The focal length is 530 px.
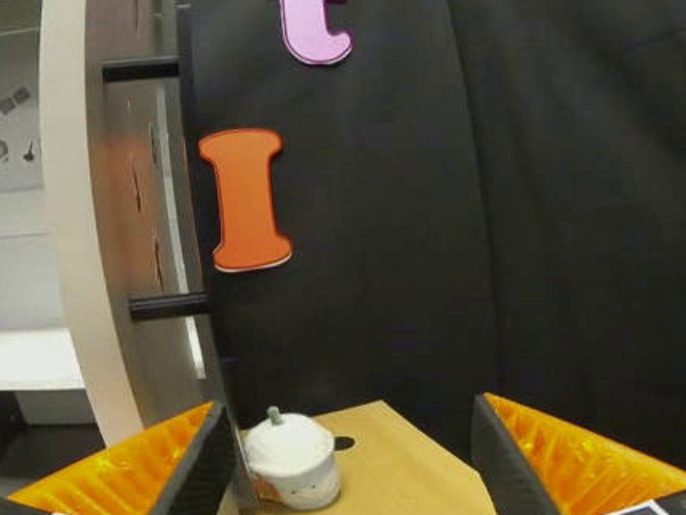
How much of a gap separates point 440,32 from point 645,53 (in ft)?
1.884

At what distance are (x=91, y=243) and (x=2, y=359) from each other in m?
0.563

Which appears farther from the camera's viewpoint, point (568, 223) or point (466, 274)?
point (466, 274)

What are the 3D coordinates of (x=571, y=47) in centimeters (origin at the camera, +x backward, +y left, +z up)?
(-84.2, -45.3, 44.7)

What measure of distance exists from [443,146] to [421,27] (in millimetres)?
342

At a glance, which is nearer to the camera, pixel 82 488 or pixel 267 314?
pixel 82 488

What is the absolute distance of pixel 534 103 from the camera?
96.9cm

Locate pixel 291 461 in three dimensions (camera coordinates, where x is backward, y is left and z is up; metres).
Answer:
(-0.653, 0.068, -0.322)

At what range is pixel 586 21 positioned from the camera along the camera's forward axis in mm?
794

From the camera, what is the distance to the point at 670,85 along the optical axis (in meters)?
0.659

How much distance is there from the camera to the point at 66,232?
0.457 ft

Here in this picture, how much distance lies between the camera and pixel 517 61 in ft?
3.265

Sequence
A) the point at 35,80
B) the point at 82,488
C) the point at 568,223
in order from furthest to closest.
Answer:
the point at 568,223, the point at 35,80, the point at 82,488

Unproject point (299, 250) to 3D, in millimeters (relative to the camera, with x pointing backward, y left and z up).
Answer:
(-1026, 87, 15)

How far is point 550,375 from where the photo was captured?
101.3cm

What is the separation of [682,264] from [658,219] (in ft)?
0.316

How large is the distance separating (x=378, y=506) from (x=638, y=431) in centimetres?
50.1

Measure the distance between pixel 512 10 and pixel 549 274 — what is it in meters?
0.672

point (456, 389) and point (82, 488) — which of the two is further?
point (456, 389)

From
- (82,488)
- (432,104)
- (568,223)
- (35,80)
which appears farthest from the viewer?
(432,104)

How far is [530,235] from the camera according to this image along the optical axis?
3.421 ft

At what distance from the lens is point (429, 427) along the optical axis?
1.150m

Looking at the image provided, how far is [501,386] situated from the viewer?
46.45 inches
